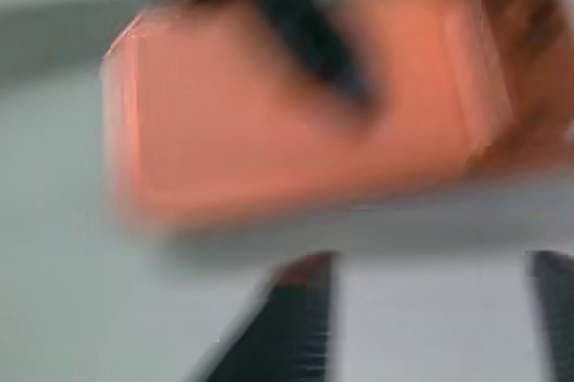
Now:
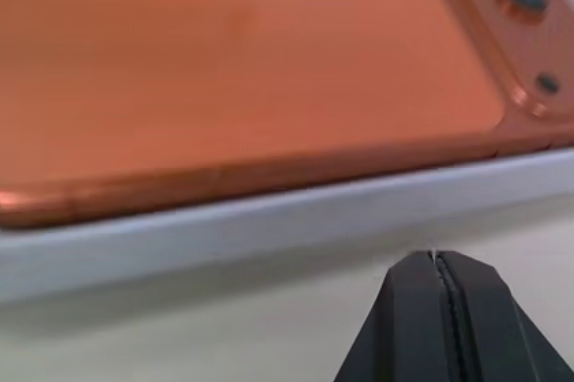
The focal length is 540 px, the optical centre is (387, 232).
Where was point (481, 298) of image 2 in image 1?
on the gripper
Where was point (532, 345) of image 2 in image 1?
on the gripper
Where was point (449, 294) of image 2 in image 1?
on the gripper
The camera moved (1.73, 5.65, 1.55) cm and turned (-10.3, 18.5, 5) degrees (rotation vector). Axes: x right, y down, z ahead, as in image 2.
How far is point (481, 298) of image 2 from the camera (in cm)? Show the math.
Same point in image 1: it moves with the camera, so can't triangulate
Estimated depth ≈ 7.5 cm
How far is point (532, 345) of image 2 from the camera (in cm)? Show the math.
Same point in image 1: it moves with the camera, so can't triangulate
Estimated depth ≈ 6.9 cm
